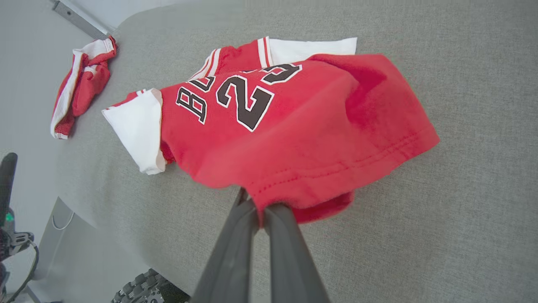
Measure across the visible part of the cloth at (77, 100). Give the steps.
Real size ≈ 22.8 cm
Endpoints: (64, 139), (99, 40)
Apparent size = √((99 - 64)² + (139 - 40)²) = 105 px
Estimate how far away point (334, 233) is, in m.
0.198
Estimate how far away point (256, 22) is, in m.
0.313
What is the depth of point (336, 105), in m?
0.151
